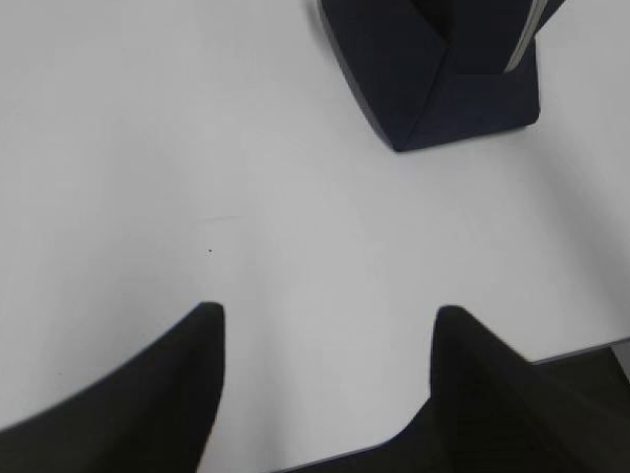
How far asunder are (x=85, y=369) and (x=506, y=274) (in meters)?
0.311

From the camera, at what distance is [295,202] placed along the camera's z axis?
0.426 metres

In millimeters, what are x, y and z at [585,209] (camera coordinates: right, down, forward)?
(228, -23, 434)

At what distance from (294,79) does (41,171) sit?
23.6 centimetres

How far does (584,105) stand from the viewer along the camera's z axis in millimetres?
496

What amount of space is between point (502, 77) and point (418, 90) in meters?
0.069

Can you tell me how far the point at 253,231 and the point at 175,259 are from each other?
0.063 m

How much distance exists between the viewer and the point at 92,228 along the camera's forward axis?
15.99 inches

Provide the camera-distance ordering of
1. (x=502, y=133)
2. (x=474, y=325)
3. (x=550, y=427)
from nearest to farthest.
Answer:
1. (x=550, y=427)
2. (x=474, y=325)
3. (x=502, y=133)

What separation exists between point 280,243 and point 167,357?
1.040 ft

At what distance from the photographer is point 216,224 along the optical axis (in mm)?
413

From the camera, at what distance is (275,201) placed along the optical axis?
426 mm

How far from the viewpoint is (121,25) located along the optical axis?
52.3 centimetres

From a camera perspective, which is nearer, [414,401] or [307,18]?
[414,401]

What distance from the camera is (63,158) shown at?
43.6cm

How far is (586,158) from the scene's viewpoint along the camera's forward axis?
1.514ft

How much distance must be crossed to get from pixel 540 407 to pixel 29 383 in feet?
1.167

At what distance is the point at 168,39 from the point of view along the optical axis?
0.516 m

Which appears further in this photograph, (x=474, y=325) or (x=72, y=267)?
(x=72, y=267)

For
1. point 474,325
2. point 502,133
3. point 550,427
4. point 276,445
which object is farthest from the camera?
point 502,133

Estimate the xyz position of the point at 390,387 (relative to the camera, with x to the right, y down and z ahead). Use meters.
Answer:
(0.051, 0.102, 0.354)

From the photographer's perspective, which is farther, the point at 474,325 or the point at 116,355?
the point at 116,355

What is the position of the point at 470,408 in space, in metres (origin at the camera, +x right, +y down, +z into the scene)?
(0.028, 0.031, 0.096)
